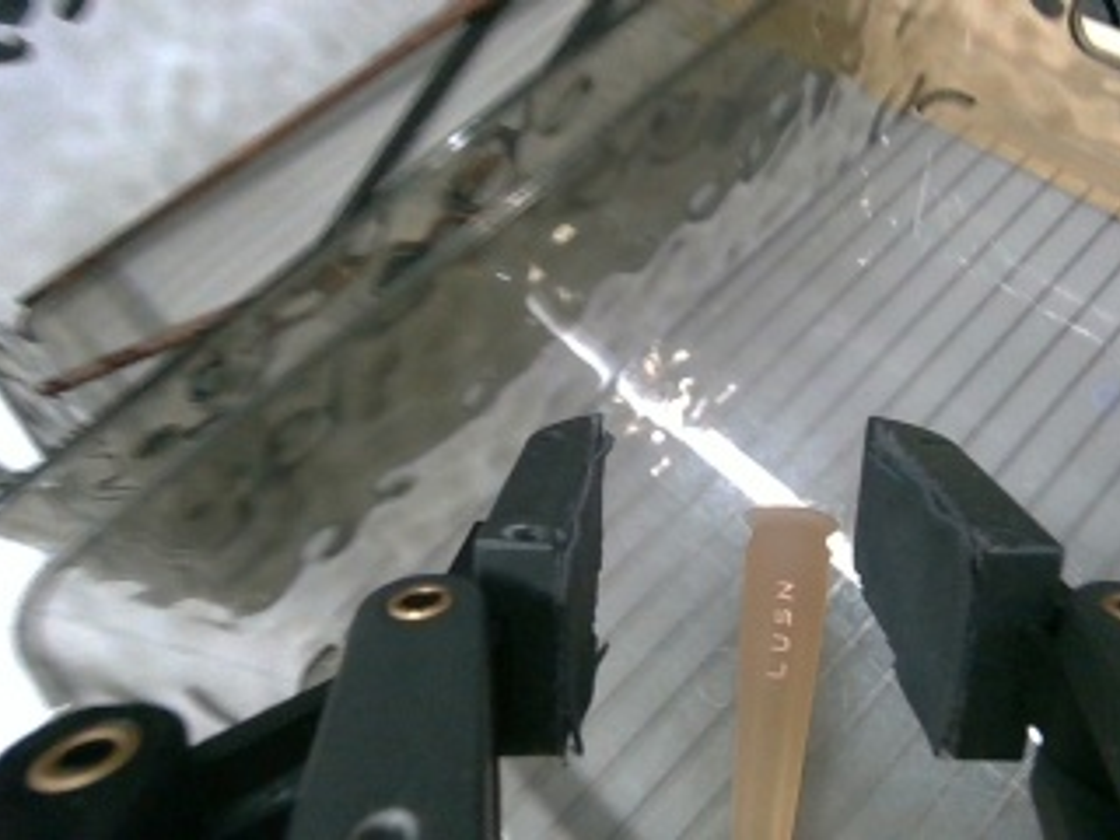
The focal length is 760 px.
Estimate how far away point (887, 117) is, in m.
0.231
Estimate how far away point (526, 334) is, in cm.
17.8
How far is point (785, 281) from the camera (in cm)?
21.3
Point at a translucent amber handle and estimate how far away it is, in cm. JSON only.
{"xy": [785, 603], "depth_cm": 15.6}
